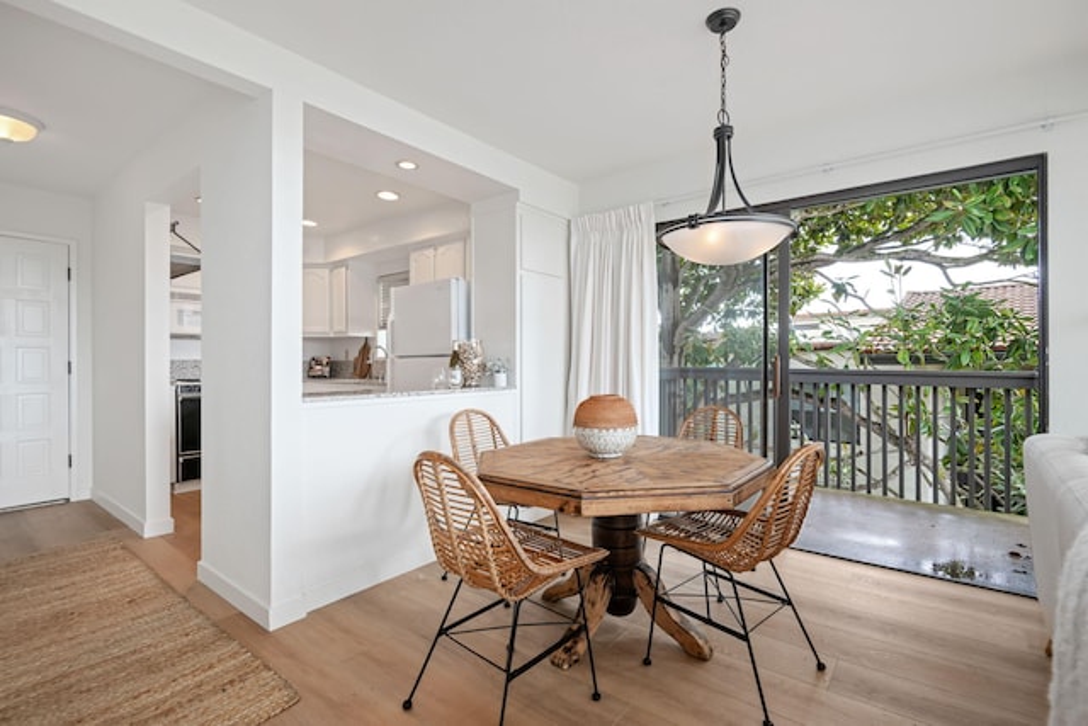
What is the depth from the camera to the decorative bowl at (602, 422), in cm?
214.5
